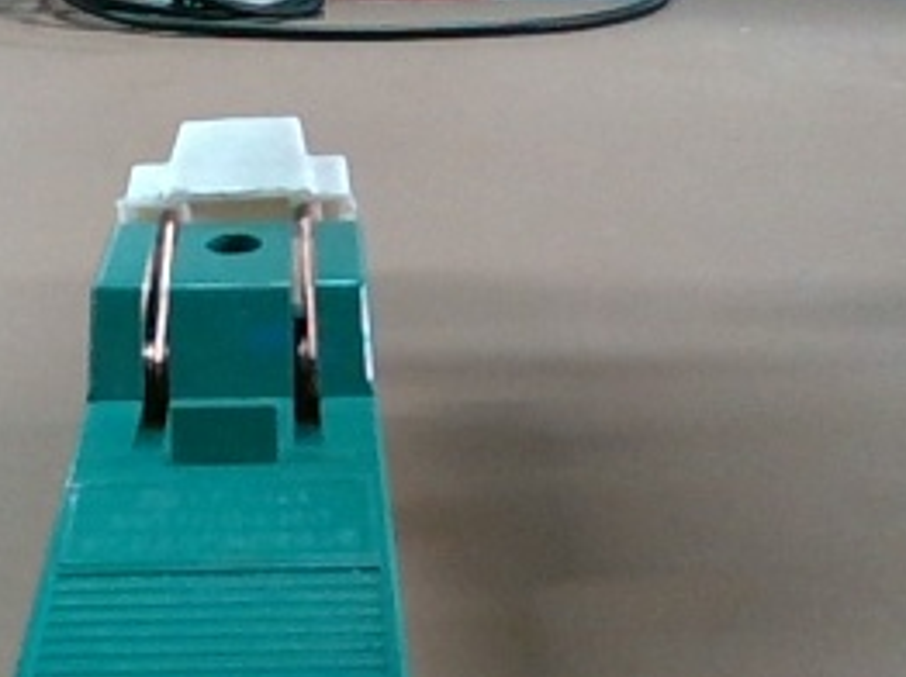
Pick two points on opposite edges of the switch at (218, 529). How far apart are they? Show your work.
Physical size ~ 4.2 cm
Edge pixels: (54, 539), (393, 520)
Size in the image = sqrt((393 - 54)**2 + (539 - 520)**2) = 340 px
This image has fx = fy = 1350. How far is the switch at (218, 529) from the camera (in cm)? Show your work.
Distance = focal length * physical size / size in the image = 1350 * 4.2 / 340 = 16.7 cm
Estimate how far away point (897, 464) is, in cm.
24.4
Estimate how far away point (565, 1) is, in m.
0.60
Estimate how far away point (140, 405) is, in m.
0.20
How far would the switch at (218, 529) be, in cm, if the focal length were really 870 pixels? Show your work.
Distance = focal length * physical size / size in the image = 870 * 4.2 / 340 = 10.7 cm
